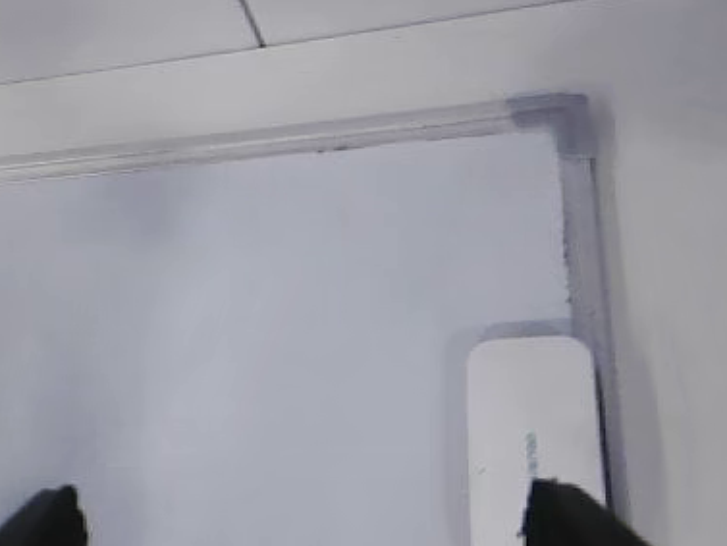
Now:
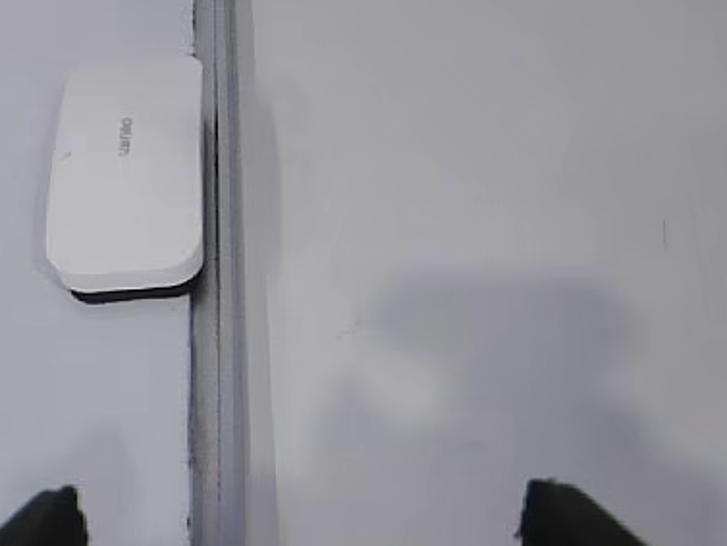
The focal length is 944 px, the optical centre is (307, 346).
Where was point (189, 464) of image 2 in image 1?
out of view
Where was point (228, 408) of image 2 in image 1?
out of view
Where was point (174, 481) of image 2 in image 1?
out of view
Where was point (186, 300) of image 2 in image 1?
out of view
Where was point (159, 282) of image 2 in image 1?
out of view
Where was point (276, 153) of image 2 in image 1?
[657, 422]
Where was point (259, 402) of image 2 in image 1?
out of view
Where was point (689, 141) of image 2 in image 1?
out of view
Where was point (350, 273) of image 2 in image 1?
out of view
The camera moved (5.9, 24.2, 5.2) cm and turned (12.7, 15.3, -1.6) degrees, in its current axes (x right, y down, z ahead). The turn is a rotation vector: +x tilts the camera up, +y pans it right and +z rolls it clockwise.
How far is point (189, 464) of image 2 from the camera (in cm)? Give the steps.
Match in image 1: out of view, so can't triangulate
Estimated depth ≈ 32.9 cm
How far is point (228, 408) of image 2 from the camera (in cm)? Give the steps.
Match in image 1: out of view, so can't triangulate
Estimated depth ≈ 34.9 cm
